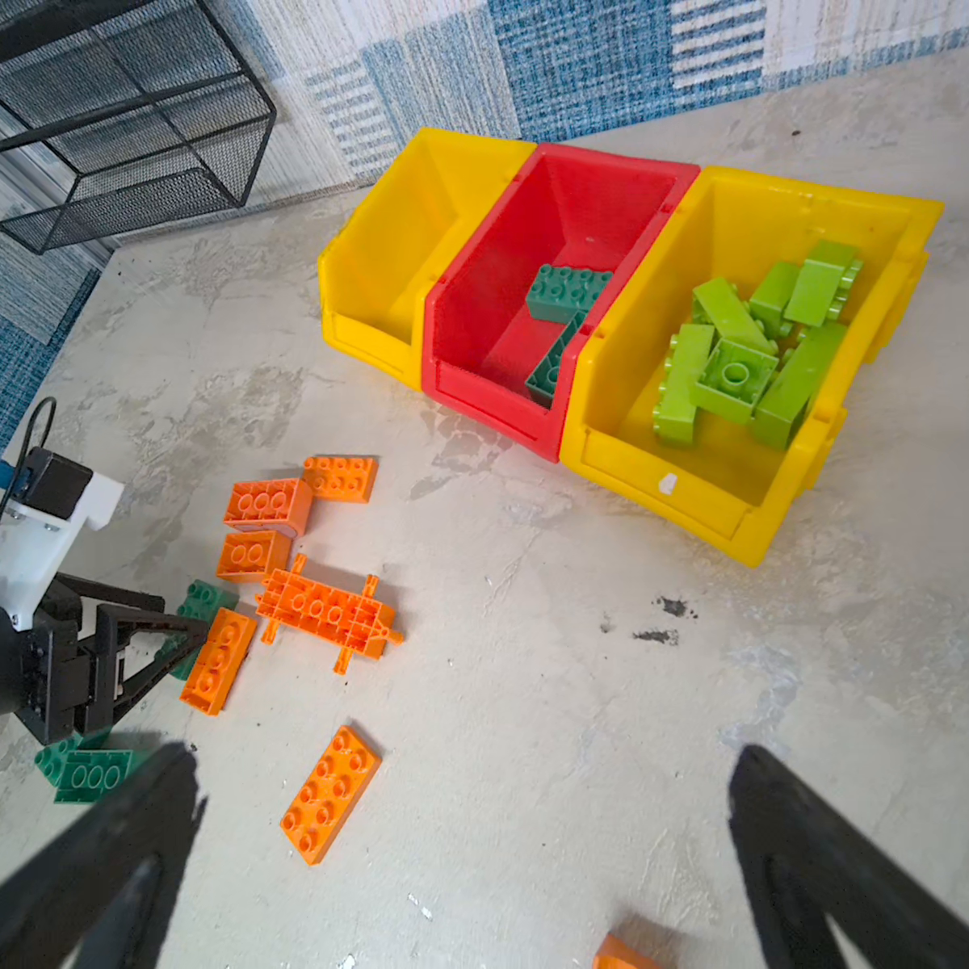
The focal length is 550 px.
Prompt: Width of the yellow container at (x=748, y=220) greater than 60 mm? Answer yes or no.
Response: yes

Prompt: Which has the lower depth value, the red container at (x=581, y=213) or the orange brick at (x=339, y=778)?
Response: orange brick

